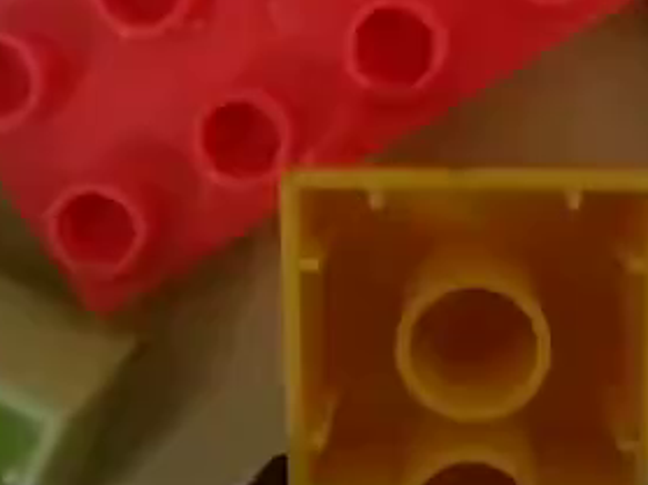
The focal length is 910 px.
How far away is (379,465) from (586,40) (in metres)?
0.05

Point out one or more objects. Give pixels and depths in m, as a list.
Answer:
- yellow block [477,409]: 0.079 m

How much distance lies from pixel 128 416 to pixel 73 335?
0.055ft

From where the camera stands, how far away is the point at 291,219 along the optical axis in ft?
0.25

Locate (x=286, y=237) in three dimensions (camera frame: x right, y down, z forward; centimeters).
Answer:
(-0.3, 0.0, 7.8)

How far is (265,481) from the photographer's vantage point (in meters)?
0.09

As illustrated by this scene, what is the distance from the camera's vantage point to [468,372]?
0.08m

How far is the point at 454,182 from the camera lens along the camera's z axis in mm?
75

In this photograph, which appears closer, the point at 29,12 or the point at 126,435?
the point at 29,12

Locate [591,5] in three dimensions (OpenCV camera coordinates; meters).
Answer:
(0.024, -0.022, 0.080)

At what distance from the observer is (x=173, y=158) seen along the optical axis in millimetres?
88

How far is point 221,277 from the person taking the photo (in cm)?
10.2

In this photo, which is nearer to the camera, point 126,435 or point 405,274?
point 405,274

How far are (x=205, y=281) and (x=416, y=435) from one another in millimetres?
30

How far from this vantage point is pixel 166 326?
0.341 feet

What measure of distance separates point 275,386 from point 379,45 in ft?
0.14

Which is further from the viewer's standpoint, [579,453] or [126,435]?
[126,435]

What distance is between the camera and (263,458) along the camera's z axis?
10.7 cm
